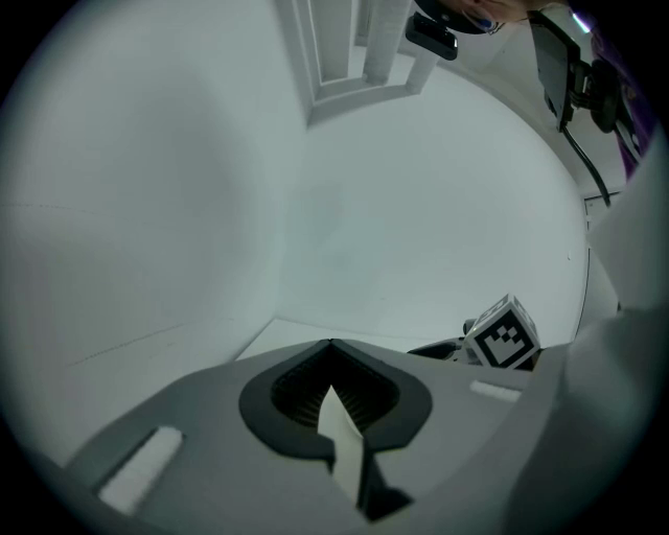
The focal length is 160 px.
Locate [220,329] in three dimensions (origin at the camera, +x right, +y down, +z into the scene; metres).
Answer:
(-0.247, 0.137, 0.282)

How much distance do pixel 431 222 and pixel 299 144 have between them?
61.6 cm

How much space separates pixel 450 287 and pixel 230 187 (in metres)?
0.797

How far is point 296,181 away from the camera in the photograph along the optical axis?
0.574 metres

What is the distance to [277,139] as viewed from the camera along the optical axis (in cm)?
37.5

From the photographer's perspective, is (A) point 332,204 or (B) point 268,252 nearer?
(B) point 268,252

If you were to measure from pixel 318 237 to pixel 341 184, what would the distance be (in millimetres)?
228

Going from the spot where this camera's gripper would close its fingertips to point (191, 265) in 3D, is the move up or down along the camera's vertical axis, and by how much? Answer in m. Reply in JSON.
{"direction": "up", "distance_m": 0.054}

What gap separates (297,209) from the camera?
0.579 meters

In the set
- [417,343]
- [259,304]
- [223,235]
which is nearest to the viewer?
[223,235]

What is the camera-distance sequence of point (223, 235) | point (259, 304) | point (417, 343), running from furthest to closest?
1. point (417, 343)
2. point (259, 304)
3. point (223, 235)

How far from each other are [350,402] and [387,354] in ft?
0.140

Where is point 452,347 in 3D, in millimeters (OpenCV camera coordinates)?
(189, 131, 204)

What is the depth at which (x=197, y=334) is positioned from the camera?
21.6 cm

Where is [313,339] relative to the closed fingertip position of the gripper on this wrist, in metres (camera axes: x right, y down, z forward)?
(-0.080, 0.188, 0.381)

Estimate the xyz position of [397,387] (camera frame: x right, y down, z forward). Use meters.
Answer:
(0.026, 0.050, 0.053)

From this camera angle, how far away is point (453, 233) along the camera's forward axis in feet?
1.856

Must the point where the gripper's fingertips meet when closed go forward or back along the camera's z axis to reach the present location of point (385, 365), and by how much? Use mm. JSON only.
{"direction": "back", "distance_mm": 39}

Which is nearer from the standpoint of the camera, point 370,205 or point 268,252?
point 268,252

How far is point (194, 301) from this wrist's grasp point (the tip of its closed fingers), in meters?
0.265

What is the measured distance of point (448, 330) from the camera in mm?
582

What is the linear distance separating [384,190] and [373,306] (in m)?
0.454

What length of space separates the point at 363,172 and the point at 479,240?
0.598 meters

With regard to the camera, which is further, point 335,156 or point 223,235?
point 335,156

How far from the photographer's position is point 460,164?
549 millimetres

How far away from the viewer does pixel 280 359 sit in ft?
0.252

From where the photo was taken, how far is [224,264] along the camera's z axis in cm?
28.4
